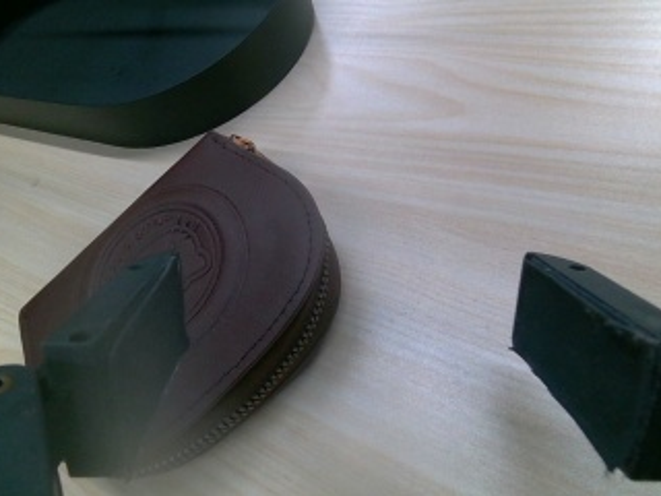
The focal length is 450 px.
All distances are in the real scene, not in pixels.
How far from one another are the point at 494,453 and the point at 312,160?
125 mm

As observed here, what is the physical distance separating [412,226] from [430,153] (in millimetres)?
33

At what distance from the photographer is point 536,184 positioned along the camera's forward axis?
6.16 inches

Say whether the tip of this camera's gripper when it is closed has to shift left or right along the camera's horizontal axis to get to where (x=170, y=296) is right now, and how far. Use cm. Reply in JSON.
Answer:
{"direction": "left", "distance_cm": 3.6}

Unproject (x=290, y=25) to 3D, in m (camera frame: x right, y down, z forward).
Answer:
(-0.019, -0.107, 0.215)

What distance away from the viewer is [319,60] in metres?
0.22

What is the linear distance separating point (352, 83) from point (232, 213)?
100 mm

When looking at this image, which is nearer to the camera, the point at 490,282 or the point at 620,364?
the point at 620,364

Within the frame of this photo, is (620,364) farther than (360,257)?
No

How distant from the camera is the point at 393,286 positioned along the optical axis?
0.496 ft

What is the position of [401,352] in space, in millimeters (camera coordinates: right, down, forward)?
(22, 32, 139)

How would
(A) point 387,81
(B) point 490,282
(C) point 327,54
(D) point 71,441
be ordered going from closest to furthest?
(D) point 71,441 → (B) point 490,282 → (A) point 387,81 → (C) point 327,54

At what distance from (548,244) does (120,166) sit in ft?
0.64

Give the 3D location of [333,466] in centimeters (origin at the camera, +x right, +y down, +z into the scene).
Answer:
(0.1, 6.2, 12.8)

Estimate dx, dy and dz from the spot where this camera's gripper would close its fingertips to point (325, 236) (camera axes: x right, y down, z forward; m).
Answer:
(-0.005, -0.010, 0.026)

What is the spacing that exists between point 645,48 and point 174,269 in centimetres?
18.9

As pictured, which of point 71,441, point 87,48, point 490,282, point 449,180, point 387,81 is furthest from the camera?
point 87,48

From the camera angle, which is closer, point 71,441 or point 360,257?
point 71,441

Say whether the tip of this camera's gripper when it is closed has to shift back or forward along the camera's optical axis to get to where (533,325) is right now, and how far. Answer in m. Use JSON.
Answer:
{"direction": "back", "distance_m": 0.022}

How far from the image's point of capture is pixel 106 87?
10.31 inches

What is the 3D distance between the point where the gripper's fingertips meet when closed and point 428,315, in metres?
0.04

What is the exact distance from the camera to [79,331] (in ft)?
0.21

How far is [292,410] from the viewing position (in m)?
0.14

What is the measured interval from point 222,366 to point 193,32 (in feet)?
0.73

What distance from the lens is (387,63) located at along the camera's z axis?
20.8 cm

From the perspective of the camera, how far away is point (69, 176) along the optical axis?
23.1cm

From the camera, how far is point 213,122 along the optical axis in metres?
0.21
